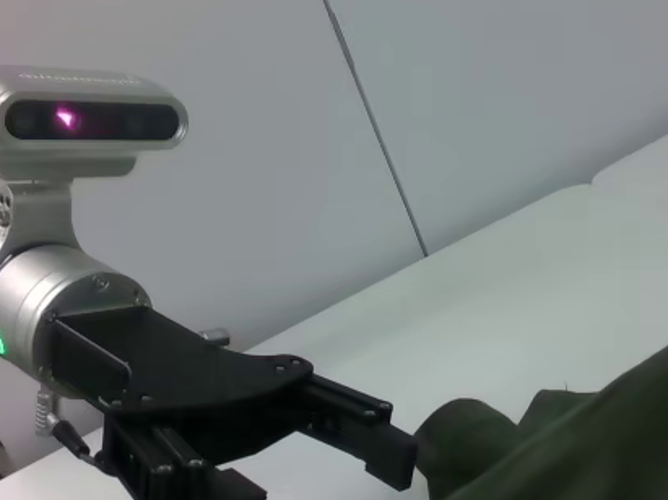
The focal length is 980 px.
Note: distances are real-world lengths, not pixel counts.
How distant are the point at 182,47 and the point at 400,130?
0.200 m

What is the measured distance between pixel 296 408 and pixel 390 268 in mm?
512

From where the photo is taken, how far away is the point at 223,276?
863 millimetres

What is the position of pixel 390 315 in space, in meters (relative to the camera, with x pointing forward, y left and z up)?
(0.802, -0.046, -0.054)

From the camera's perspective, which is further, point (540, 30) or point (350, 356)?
point (540, 30)

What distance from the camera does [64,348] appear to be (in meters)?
0.402

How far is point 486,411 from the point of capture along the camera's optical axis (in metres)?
0.569

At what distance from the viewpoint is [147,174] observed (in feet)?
2.696

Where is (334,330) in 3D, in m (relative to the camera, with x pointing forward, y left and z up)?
(0.826, 0.000, -0.068)

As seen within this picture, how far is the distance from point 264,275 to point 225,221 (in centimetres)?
6.1

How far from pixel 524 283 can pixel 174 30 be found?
13.45 inches

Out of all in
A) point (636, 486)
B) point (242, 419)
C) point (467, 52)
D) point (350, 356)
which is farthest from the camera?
point (467, 52)

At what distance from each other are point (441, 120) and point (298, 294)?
0.663 ft

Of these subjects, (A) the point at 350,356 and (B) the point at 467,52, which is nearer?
(A) the point at 350,356

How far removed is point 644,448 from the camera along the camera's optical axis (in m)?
0.496

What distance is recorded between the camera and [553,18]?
87.9 centimetres

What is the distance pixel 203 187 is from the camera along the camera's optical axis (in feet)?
2.747

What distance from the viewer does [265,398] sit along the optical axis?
0.379m

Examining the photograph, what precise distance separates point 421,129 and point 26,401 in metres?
0.410

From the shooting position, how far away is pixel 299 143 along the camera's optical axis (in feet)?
2.784

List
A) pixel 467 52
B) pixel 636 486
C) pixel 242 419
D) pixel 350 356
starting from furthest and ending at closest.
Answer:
pixel 467 52 > pixel 350 356 > pixel 636 486 > pixel 242 419

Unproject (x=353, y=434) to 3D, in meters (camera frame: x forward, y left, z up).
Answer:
(0.388, -0.008, -0.073)

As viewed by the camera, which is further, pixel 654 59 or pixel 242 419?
pixel 654 59
